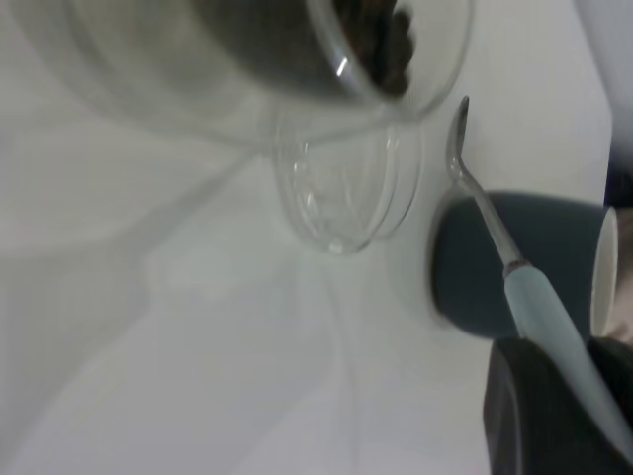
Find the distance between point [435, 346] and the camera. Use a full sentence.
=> From where the picture was taken, point [435, 346] is about 0.389 metres away.
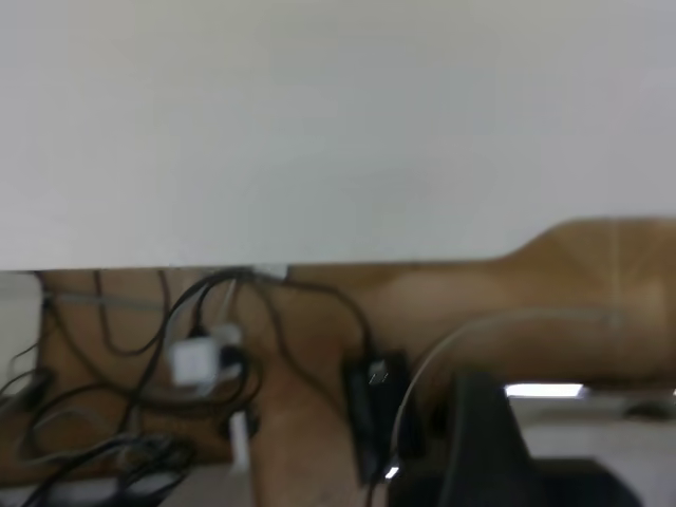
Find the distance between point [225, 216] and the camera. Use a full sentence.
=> From where the picture was taken, point [225, 216] is about 0.443 metres away.
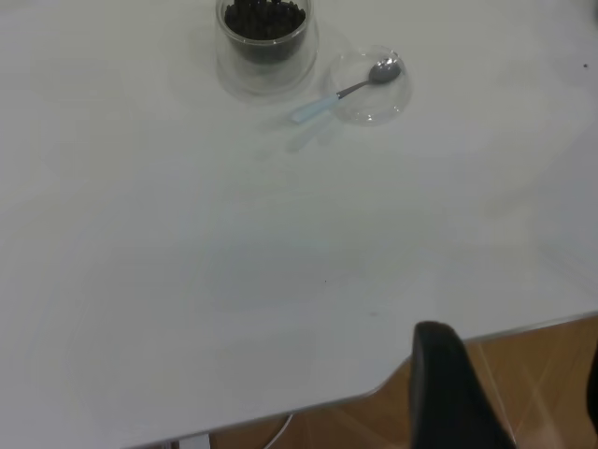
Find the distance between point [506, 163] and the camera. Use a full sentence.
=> From where the picture was taken, point [506, 163] is about 0.540 metres away.
